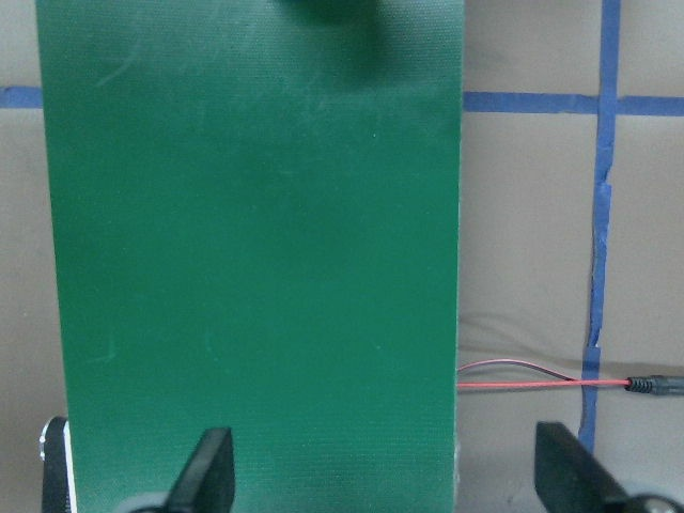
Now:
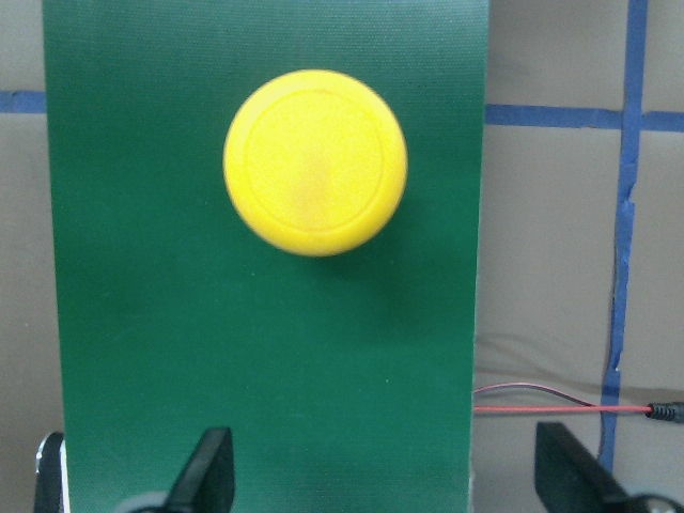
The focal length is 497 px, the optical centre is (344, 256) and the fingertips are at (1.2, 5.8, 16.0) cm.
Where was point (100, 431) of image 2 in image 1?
[103, 422]
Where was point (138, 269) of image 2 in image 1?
[134, 258]
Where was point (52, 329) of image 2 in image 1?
[52, 318]
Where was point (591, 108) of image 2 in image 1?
[568, 94]
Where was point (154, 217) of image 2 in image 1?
[149, 206]
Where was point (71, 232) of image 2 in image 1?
[68, 221]
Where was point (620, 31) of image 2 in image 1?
[595, 19]
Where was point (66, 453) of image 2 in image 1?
[71, 442]
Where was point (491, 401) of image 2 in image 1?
[475, 377]
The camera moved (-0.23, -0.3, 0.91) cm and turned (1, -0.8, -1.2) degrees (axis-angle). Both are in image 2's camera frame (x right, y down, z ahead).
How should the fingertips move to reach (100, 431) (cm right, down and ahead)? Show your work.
In image 1: (103, 422)
Lens distortion: small, but there's too little parallax to triangulate reliably
Estimated depth ≈ 17.8 cm
Right of the camera = (x − centre x) × depth ÷ focal length = (100 − 344) × 17.8 ÷ 497 = -8.7 cm
Down from the camera = (y − centre y) × depth ÷ focal length = (431 − 256) × 17.8 ÷ 497 = 6.3 cm
From the fingertips = (right, down, depth) − fingertips = (-8.7, 6.3, 17.8) − (1.2, 5.8, 16.0) = (-9.9, 0.5, 1.8) cm
Would the fingertips close on that exact spot? no
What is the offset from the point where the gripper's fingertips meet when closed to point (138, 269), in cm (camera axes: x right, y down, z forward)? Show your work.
In image 1: (134, 258)
Lens distortion: small
Corrected for the turn = (134, 258) rotated by (-1, 0.8, 1.2) degrees = (142, 262)
Disparity in y = 262 − 269 = -7 px, too small to triangulate
Estimated depth ≈ 17.2 cm
Right of the camera = (x − centre x) × depth ÷ focal length = (138 − 344) × 17.2 ÷ 497 = -7.1 cm
Down from the camera = (y − centre y) × depth ÷ focal length = (269 − 256) × 17.2 ÷ 497 = 0.4 cm
From the fingertips = (right, down, depth) − fingertips = (-7.1, 0.4, 17.2) − (1.2, 5.8, 16.0) = (-8.3, -5.4, 1.2) cm
Would the fingertips close on that exact spot? no
